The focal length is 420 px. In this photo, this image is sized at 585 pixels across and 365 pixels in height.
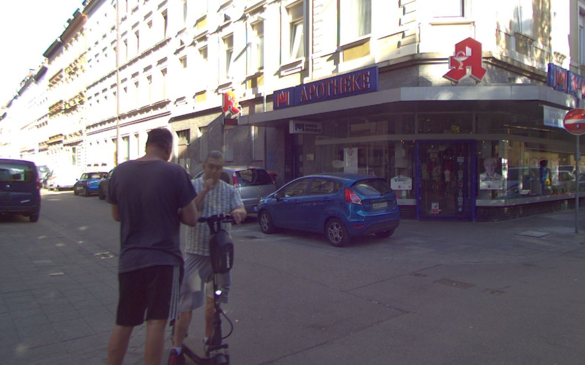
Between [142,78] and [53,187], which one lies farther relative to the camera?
[53,187]

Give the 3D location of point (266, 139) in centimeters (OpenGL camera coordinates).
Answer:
(-103, 163, -1649)

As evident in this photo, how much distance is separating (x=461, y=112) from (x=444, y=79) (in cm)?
171

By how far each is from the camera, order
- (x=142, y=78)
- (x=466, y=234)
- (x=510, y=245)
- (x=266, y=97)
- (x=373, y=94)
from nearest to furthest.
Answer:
(x=510, y=245), (x=466, y=234), (x=373, y=94), (x=266, y=97), (x=142, y=78)

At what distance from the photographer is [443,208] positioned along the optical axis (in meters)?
14.1

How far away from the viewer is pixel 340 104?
11.4m

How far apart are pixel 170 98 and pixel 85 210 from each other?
10065 mm

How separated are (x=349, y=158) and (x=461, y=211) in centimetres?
417

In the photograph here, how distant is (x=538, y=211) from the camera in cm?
1330

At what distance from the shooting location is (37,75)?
59.2m

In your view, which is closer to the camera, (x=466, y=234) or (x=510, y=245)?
(x=510, y=245)

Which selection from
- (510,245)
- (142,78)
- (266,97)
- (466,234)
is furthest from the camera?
(142,78)

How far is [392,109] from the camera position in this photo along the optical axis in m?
12.0

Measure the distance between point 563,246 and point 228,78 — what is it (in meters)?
15.5

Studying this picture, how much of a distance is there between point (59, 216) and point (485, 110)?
13.6 metres

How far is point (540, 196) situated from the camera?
13.0 m

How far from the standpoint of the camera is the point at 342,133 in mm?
15792

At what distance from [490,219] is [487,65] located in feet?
13.3

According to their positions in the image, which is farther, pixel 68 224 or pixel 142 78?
pixel 142 78

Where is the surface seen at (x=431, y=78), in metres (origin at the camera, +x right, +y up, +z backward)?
(3.71, 2.70, -11.24)

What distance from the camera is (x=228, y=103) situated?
17.8 m

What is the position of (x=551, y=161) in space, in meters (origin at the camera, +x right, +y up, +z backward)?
(9.70, 0.77, -15.85)

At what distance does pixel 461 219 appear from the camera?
11.6 metres
